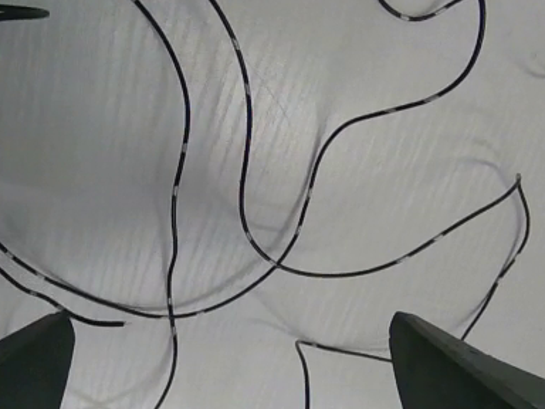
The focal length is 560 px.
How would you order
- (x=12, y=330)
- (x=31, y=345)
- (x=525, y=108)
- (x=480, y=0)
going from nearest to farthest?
(x=31, y=345), (x=12, y=330), (x=480, y=0), (x=525, y=108)

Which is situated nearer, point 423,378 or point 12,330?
point 423,378

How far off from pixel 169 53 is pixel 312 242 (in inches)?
3.32

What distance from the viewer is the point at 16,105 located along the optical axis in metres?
0.159

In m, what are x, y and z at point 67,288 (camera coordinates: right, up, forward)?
(-0.069, -0.028, 0.180)

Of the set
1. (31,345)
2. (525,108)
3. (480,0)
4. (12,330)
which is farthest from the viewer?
(525,108)

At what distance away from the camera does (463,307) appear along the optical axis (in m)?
0.246

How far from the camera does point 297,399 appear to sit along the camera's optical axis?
0.229 meters

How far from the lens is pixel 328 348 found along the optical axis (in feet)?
0.743

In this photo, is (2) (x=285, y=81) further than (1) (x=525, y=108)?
No

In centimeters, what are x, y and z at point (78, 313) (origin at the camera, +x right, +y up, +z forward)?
(-6.7, -3.7, 18.4)

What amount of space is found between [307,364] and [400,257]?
57 millimetres

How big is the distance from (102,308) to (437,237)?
134 millimetres

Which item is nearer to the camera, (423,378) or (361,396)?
(423,378)

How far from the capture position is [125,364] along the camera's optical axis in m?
0.196

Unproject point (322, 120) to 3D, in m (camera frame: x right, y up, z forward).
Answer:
(0.016, 0.028, 0.197)

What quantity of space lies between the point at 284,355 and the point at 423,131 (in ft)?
0.331

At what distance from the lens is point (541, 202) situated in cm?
24.3

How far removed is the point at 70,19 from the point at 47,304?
0.090 meters

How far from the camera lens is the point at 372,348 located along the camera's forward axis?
235 millimetres

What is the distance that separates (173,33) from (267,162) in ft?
0.169

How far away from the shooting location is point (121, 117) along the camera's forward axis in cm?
17.1

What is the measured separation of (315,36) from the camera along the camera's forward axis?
0.187 m
